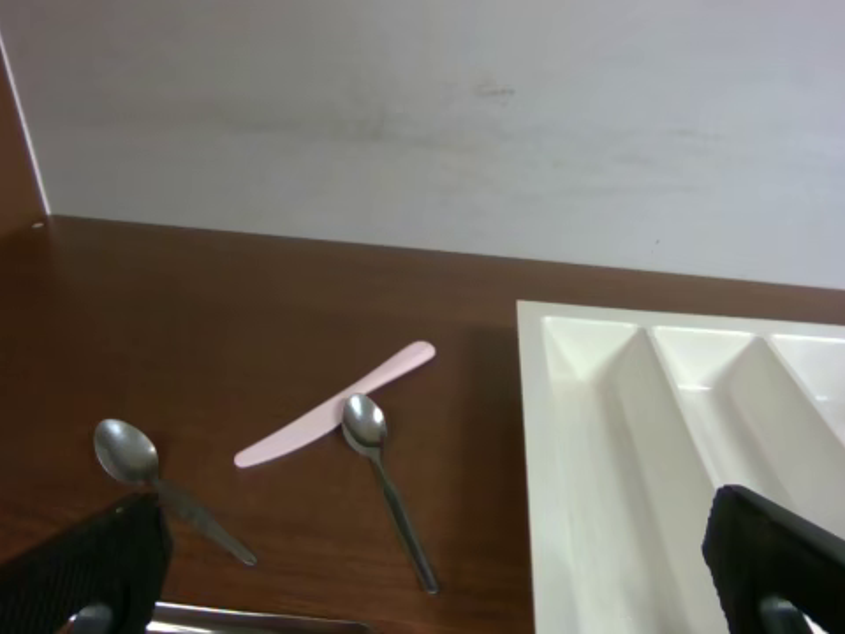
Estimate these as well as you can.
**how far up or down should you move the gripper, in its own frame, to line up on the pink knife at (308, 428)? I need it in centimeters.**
15.1 centimeters down

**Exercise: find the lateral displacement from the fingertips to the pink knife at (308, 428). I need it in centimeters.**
8.5 centimeters to the left

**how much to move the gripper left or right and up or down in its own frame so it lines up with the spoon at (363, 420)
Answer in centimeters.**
4.8 centimeters to the left / 13.7 centimeters down

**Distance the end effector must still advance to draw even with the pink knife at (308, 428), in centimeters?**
roughly 22.5 centimeters

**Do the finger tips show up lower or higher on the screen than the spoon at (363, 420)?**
lower

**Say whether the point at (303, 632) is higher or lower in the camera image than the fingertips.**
lower

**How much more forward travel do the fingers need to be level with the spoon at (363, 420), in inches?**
roughly 8.5 inches

